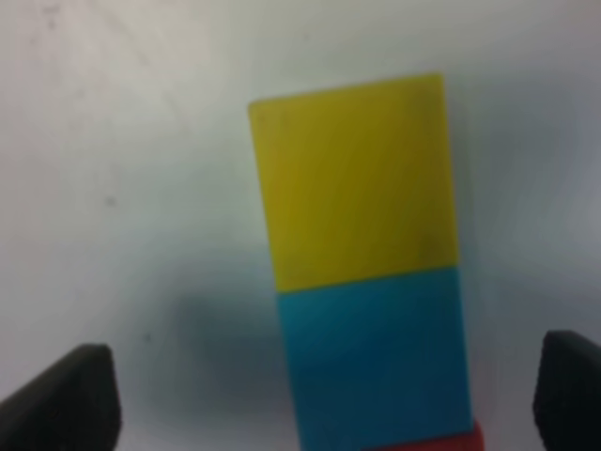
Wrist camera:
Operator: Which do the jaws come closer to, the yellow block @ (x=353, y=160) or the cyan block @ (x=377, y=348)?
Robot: the cyan block
